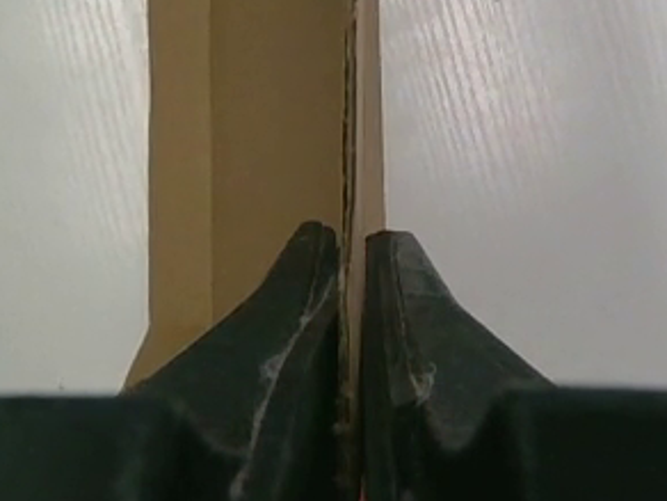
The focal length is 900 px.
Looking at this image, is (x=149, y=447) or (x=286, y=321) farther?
(x=286, y=321)

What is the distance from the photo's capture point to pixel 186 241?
0.397 meters

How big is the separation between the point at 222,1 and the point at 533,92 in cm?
14.1

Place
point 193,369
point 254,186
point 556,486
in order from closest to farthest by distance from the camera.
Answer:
1. point 556,486
2. point 193,369
3. point 254,186

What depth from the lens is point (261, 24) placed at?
1.164 feet

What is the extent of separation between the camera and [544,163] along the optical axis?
0.387m

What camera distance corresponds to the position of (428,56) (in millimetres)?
386

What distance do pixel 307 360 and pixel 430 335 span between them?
0.014 metres

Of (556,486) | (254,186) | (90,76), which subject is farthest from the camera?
(90,76)

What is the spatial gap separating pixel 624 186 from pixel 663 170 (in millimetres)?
18

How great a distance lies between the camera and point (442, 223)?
0.392m

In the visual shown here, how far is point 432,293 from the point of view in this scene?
0.359 ft

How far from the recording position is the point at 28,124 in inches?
15.80

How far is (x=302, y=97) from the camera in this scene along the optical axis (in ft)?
1.093

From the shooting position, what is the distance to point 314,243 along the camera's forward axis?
0.428 feet

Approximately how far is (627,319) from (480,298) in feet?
0.209

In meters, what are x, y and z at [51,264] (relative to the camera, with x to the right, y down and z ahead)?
(-0.124, 0.005, 0.405)

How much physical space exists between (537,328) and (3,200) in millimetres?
242

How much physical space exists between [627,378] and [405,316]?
1.043 ft

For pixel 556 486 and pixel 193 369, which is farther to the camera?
pixel 193 369

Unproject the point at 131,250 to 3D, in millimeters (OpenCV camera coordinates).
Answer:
(-89, -1, 402)

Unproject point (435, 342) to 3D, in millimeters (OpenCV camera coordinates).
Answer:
(11, 9, 94)
